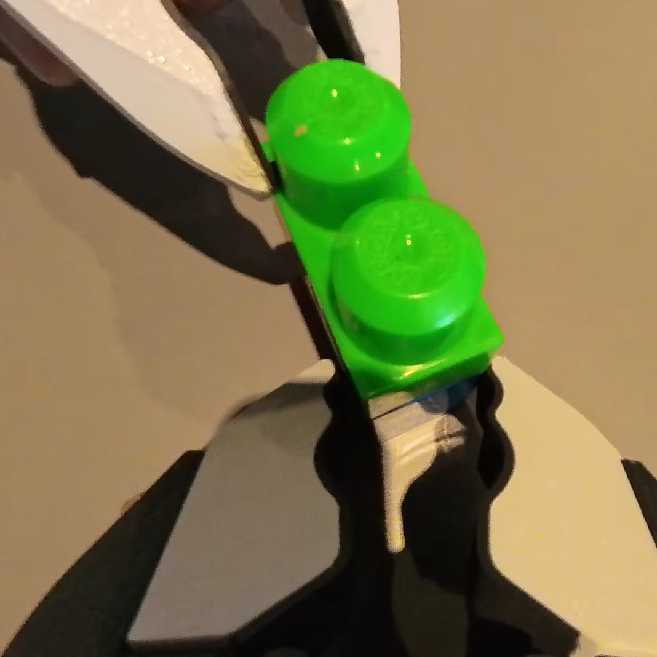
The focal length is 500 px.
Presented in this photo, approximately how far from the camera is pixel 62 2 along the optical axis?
9.9cm

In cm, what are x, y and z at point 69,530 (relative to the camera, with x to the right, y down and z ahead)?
(-7.1, 5.9, 14.9)

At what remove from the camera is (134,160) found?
19.6 cm

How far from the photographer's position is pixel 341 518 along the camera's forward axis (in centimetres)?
7.8

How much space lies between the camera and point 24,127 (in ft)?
0.676

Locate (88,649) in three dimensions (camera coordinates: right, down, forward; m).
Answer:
(-0.029, 0.040, 0.062)

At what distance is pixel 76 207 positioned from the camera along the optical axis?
19.1 centimetres

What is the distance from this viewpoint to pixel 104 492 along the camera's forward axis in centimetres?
15.2

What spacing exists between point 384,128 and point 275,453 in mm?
62

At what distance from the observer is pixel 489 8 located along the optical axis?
20.7 cm

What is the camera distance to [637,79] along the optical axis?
187 mm

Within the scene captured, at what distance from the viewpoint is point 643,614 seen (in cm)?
5.6

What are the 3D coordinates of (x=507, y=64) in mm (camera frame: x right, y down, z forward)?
(71, -98, 196)
